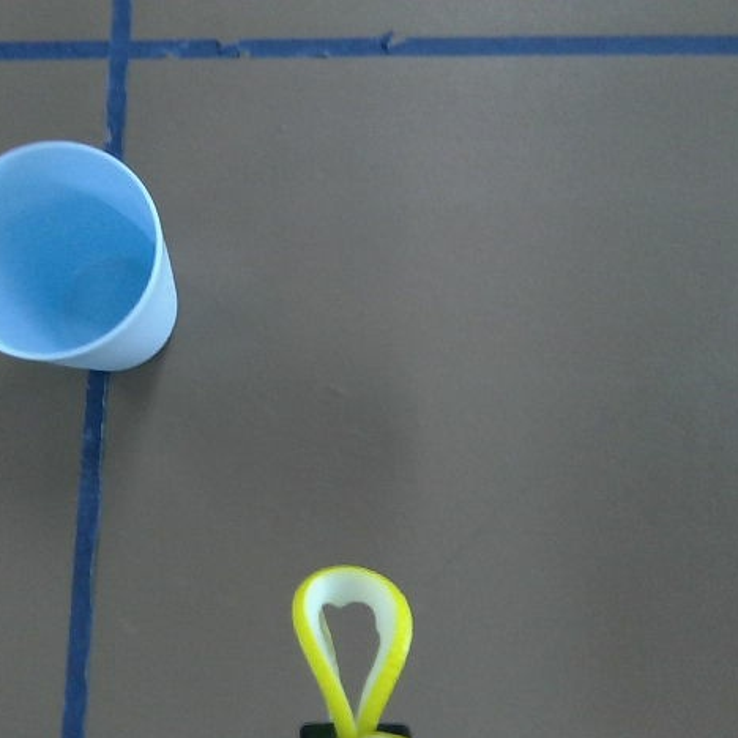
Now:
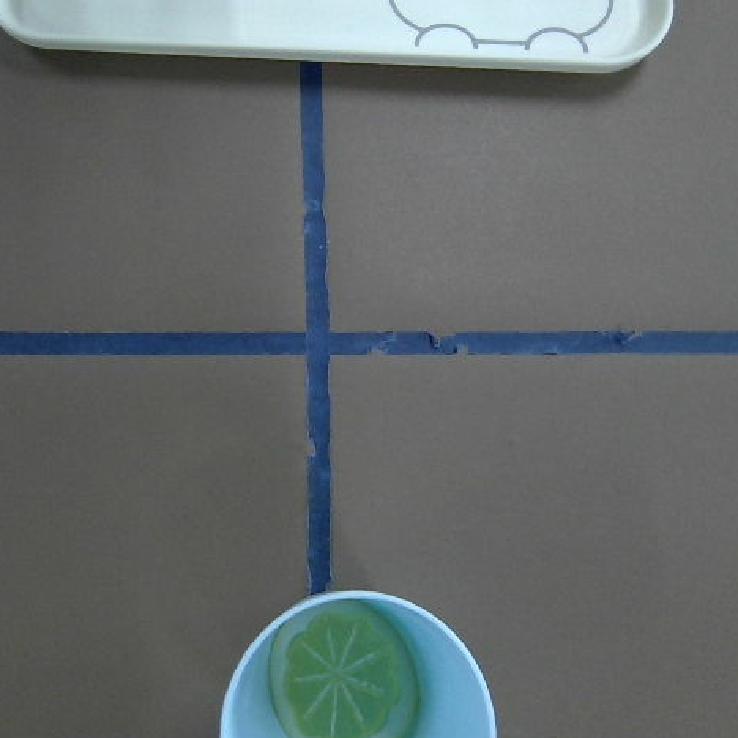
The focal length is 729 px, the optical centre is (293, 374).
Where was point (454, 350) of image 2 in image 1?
[238, 54]
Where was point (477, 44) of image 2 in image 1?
out of view
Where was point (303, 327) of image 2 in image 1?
[108, 36]
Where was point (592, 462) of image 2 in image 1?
[352, 146]
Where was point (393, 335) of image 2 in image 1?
[186, 42]
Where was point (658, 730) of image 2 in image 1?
[393, 366]
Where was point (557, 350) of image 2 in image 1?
[328, 54]
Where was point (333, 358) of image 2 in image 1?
[131, 62]
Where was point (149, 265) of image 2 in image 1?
out of view
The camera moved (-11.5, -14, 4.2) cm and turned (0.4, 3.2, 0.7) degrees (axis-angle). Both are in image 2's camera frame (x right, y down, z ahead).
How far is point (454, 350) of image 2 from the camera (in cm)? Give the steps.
Match in image 1: (238, 54)
Lens distortion: small
Corrected for the turn = (238, 54) rotated by (-0.4, -3.2, -0.7) degrees = (193, 59)
Disparity in y = 59 - 350 = -291 px
Pixels from centre = 59 - 374 = -315 px
Depth = (focal length · move down - pixels from centre · move ahead) / disparity = (729 · (-14) - (-315) · 4.2) / (-291) = (-10206 - (-1323)) / (-291) = -8883 / (-291) = 30.5 cm
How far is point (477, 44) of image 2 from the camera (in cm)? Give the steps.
Match in image 1: out of view, so can't triangulate
Estimated depth ≈ 32.8 cm
